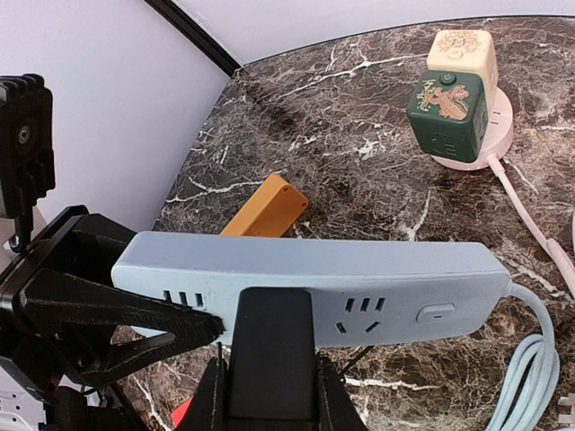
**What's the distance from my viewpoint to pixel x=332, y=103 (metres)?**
0.409m

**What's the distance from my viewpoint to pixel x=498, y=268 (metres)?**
0.110m

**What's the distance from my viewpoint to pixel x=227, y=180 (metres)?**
0.478m

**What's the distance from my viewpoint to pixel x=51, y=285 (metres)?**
0.098m

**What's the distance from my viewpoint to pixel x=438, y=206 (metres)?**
0.262m

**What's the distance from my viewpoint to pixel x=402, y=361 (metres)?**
0.224m

